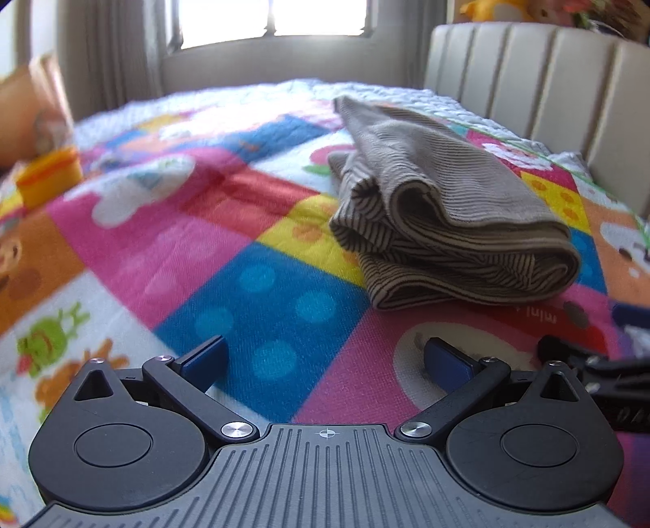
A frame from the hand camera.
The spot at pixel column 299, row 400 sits 130 millimetres from the camera.
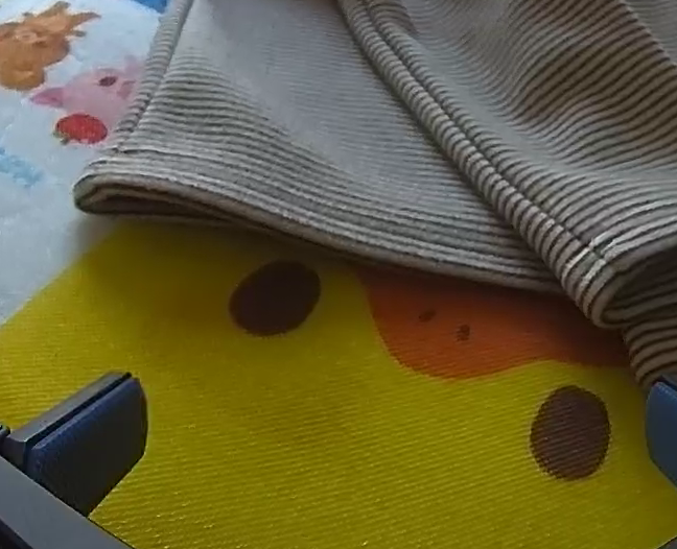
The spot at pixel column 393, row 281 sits 228 millimetres from the camera.
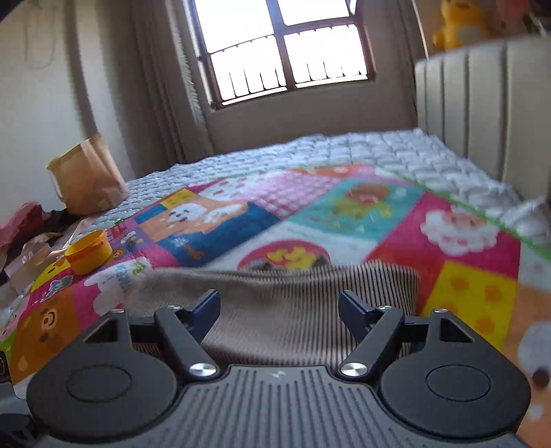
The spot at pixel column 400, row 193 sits 438 millimetres from the camera.
